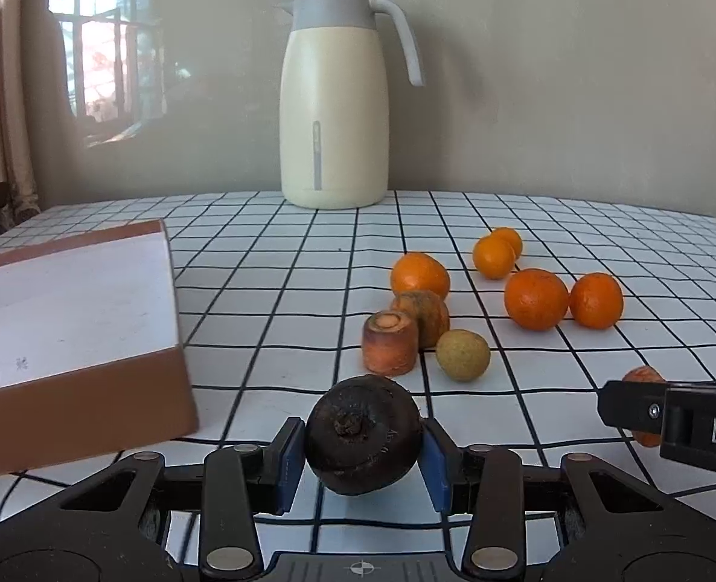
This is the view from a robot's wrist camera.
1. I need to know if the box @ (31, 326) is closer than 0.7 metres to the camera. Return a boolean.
true
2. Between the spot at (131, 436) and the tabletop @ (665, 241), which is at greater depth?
tabletop @ (665, 241)
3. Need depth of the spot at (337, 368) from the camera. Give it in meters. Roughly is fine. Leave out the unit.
0.24
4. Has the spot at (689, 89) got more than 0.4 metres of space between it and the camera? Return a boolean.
true
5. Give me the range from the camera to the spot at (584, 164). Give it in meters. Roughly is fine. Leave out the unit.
0.62
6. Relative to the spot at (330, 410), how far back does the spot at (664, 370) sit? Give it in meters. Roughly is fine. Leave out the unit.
0.09
